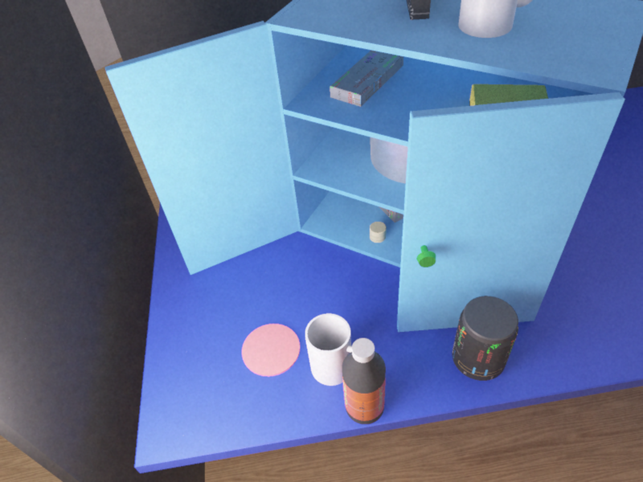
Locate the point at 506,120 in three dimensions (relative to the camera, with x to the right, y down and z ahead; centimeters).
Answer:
(21.1, -13.7, 59.6)

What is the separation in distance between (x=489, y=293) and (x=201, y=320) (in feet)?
1.68

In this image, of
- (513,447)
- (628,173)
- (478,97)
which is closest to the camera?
(478,97)

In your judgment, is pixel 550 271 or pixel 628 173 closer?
pixel 550 271

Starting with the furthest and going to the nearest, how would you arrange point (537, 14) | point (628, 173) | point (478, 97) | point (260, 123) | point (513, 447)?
point (513, 447)
point (628, 173)
point (260, 123)
point (478, 97)
point (537, 14)

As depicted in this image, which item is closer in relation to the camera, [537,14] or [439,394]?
[537,14]

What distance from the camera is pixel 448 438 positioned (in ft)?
5.11

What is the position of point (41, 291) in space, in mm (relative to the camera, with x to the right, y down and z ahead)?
(-406, 73, 756)

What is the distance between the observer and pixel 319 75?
0.94m

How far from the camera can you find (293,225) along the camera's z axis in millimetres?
1079

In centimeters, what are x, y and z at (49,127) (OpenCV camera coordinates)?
(-45.1, -18.9, 86.6)

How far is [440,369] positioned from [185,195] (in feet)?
1.72

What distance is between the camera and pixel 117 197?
1152mm

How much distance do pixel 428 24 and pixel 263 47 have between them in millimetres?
246

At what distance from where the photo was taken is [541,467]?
1482mm

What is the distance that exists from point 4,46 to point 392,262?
728mm

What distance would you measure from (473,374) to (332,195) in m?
0.50

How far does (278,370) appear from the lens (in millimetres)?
880

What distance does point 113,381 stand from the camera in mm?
969

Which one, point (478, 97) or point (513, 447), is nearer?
point (478, 97)

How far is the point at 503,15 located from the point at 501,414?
1.27 meters

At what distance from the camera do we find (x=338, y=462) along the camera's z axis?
1.53 m

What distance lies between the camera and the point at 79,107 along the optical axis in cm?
101.0
